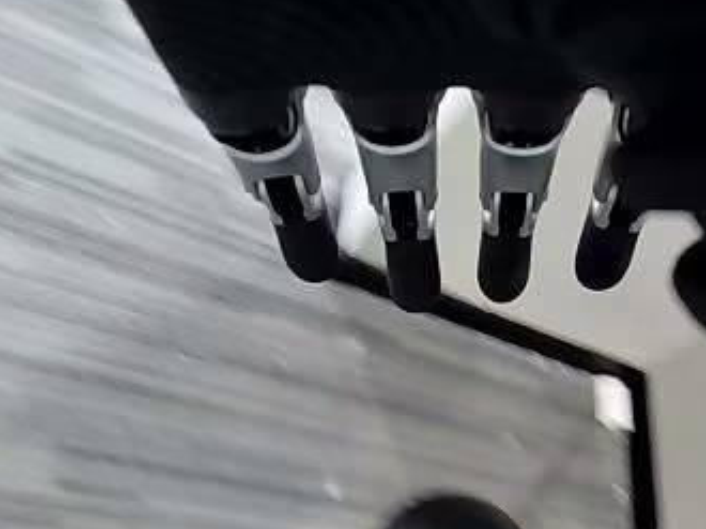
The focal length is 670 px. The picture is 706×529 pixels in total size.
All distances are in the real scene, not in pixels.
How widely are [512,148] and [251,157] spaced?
0.173 feet

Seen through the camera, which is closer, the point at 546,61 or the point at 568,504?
the point at 546,61

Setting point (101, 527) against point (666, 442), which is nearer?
point (101, 527)

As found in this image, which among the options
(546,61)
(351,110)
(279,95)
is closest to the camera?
(546,61)

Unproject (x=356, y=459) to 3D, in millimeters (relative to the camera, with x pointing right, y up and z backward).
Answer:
(2, -195, -656)

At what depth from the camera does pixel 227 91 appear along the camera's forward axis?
0.309ft

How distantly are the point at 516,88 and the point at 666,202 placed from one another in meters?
0.03

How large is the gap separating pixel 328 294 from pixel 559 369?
12.77 inches

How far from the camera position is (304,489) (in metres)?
0.62

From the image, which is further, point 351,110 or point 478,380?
point 478,380

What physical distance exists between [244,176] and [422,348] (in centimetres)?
61.7

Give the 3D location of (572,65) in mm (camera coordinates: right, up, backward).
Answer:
(23, 20, -71)

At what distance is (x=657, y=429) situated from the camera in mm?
847

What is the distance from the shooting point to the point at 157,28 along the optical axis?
8.6 cm

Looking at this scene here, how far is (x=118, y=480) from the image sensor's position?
55.7 centimetres

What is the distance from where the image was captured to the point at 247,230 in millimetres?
702

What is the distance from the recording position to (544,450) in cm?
76.6

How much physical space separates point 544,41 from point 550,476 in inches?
30.31

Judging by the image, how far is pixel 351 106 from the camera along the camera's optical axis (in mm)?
124

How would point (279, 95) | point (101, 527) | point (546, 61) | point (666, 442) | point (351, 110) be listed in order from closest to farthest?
point (546, 61) < point (279, 95) < point (351, 110) < point (101, 527) < point (666, 442)

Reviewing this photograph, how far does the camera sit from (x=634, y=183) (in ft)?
0.24

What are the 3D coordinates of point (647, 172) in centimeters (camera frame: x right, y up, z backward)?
(3.2, 1.0, -7.2)
